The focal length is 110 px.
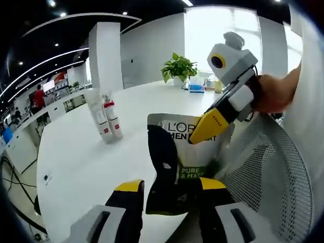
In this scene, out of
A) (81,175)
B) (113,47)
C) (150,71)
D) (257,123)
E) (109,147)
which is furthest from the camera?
(150,71)

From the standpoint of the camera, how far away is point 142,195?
8.7cm

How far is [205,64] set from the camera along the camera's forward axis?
2.070 meters

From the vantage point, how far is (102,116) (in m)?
0.322

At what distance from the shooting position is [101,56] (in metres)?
2.030

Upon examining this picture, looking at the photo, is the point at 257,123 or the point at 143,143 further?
the point at 143,143

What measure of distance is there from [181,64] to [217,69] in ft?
3.203

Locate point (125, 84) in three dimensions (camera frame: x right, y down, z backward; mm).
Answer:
(-1220, -1249, -3479)

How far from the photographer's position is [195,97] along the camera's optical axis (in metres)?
0.775

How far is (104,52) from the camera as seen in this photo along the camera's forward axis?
2.048 meters

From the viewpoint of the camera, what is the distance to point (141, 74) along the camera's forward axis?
3018 mm

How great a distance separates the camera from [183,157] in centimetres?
12.5

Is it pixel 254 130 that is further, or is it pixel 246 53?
pixel 254 130

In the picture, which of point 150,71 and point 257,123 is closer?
point 257,123

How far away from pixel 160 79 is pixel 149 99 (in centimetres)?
223.3

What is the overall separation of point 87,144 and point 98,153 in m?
0.091

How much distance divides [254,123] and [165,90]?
2.959 ft

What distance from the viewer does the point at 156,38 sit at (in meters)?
2.341

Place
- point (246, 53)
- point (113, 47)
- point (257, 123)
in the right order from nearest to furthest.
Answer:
1. point (246, 53)
2. point (257, 123)
3. point (113, 47)

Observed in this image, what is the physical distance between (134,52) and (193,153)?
3.554 m

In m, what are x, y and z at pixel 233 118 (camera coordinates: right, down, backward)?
(0.081, -0.004, -0.109)

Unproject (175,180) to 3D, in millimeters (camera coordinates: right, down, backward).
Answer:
(15, 70, -119)

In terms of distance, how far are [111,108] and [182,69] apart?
883 millimetres
